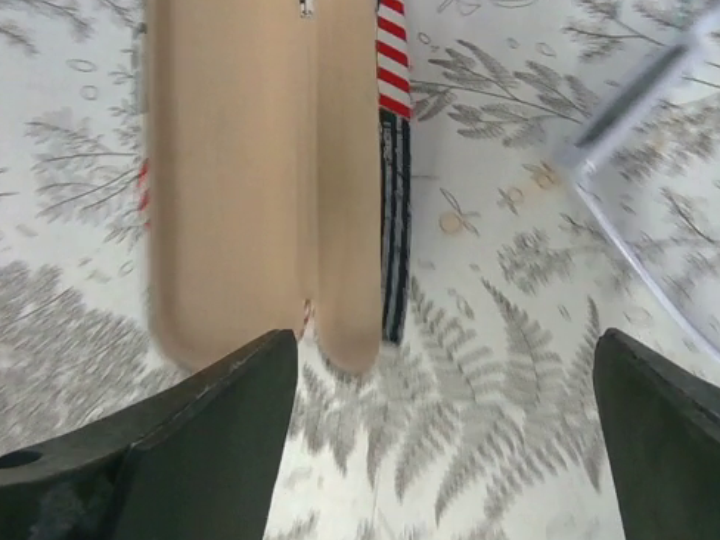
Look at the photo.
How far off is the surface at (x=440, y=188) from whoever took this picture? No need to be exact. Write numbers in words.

ten inches

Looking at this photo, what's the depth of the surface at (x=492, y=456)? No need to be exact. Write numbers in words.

ten inches

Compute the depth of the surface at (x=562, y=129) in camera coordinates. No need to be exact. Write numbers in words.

nine inches

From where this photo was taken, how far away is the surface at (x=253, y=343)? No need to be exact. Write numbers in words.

five inches

